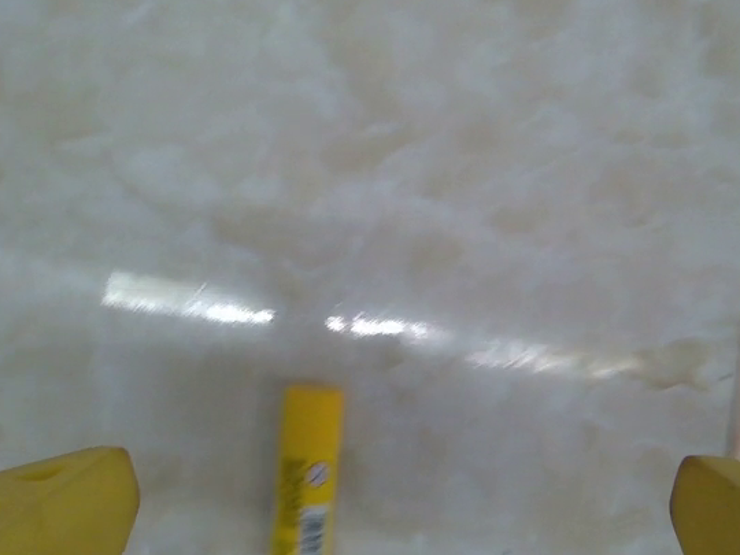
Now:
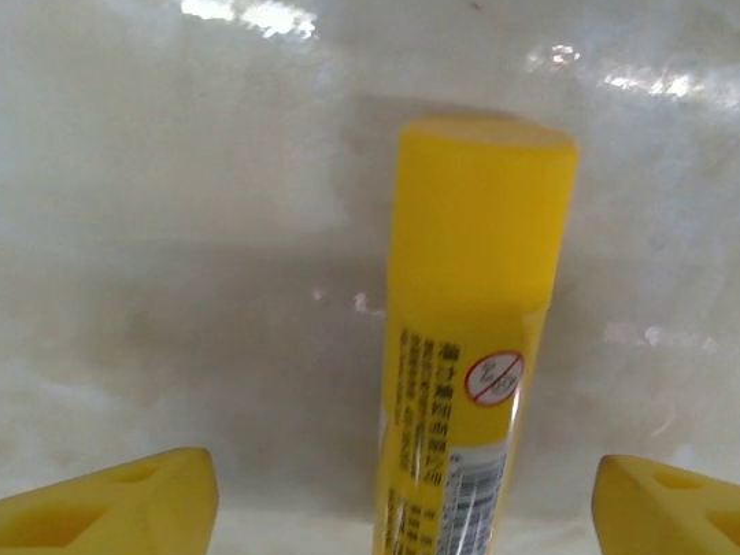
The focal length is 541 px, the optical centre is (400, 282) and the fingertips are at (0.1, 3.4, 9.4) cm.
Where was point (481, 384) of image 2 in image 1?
[312, 475]
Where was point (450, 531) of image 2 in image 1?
out of view
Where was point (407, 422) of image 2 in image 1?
[284, 499]
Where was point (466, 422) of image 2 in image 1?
[307, 494]
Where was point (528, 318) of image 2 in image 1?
[329, 448]
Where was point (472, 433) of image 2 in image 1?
[310, 499]
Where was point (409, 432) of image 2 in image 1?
[284, 504]
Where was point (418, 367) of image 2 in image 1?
[287, 473]
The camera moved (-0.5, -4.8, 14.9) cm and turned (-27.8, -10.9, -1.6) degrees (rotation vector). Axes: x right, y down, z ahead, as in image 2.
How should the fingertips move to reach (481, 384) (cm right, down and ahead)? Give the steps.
In image 1: (312, 475)
Lens distortion: small
Without the rotation = (312, 475) rotated by (27.8, 10.9, 1.6) degrees = (418, 202)
Disparity in y = 202 − 384 = -182 px
Pixels from centre = 202 − 282 = -80 px
Depth = (focal length × move down − pixels from centre × move ahead) / disparity = (541 × (-4.8) − (-80) × 14.9) / (-182) = (-2596.8 − (-1192)) / (-182) = -1404.8 / (-182) = 7.7 cm
Right of the camera = (x − centre x) × depth / focal length = (481 − 400) × 7.7 / 541 = 1.2 cm
Down from the camera = (y − centre y) × depth / focal length = (384 − 282) × 7.7 / 541 = 1.5 cm
Offset = (right, down, depth) − fingertips = (1.2, 1.5, 7.7) − (0.1, 3.4, 9.4) = (1.1, -1.9, -1.7) cm
Would the fingertips close on that exact spot? no
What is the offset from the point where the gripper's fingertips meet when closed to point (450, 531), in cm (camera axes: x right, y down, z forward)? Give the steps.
In image 1: out of view, so can't triangulate
Depth ≈ 9.3 cm
Right of the camera = (x − centre x) × depth / focal length = (450 − 400) × 9.3 / 541 = 0.9 cm
Down from the camera = (y − centre y) × depth / focal length = (531 − 282) × 9.3 / 541 = 4.3 cm
Offset = (right, down, depth) − fingertips = (0.9, 4.3, 9.3) − (0.1, 3.4, 9.4) = (0.8, 0.9, -0.1) cm
Would the fingertips close on that exact spot? yes
